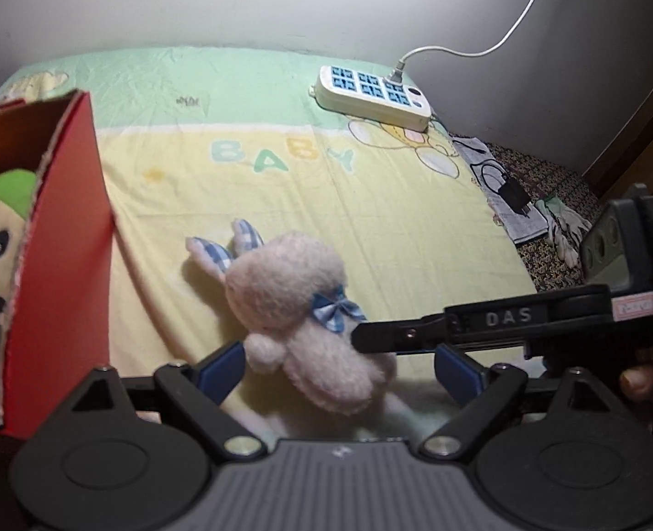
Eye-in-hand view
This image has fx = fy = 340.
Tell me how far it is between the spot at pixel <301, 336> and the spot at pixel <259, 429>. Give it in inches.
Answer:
roughly 3 in
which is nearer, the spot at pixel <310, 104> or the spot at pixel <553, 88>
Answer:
The spot at pixel <310, 104> is closest.
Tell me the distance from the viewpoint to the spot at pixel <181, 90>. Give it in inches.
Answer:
Roughly 14 in from the viewpoint.
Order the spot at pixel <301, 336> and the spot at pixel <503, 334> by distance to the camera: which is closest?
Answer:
The spot at pixel <503, 334>, by the look of it.
